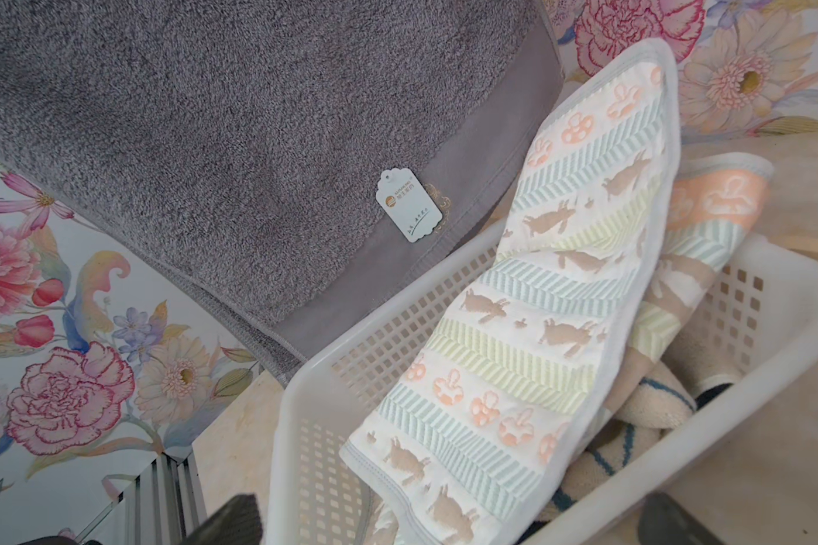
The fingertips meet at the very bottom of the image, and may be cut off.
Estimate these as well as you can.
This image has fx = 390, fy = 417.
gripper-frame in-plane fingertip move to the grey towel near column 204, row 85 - 7.4 inches left, then 3.6 inches up
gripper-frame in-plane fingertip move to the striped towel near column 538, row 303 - 2.5 inches right, then 1.7 inches down
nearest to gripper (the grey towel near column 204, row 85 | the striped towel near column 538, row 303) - the striped towel
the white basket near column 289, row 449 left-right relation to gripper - left
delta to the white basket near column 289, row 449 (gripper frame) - 5.2 inches left, then 6.1 inches down, then 6.7 inches forward
